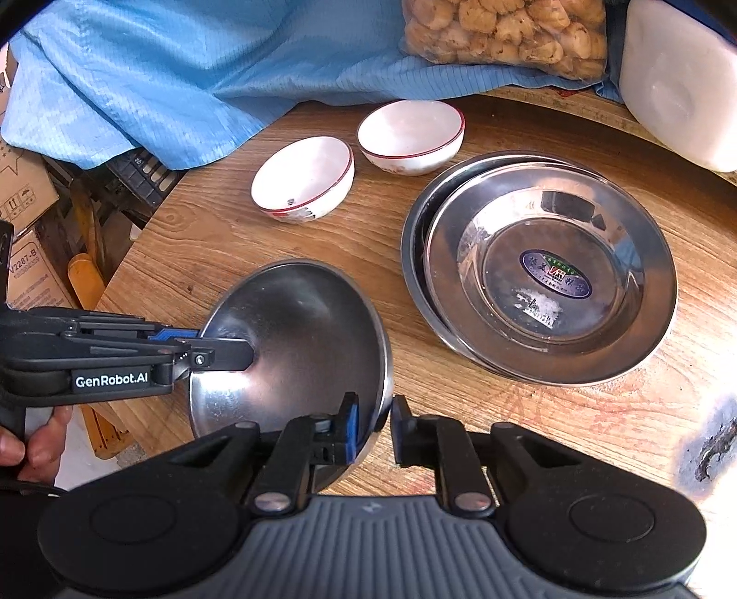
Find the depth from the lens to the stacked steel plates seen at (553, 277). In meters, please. 0.191 m.
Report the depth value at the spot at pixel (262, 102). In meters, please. 0.340 m.
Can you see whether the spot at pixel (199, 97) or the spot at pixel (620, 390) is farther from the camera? The spot at pixel (199, 97).
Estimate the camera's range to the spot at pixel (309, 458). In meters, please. 0.075 m.
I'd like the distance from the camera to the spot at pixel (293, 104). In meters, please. 0.355 m.
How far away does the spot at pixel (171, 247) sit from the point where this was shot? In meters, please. 0.316 m.
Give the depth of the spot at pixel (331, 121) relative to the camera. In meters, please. 0.329 m.
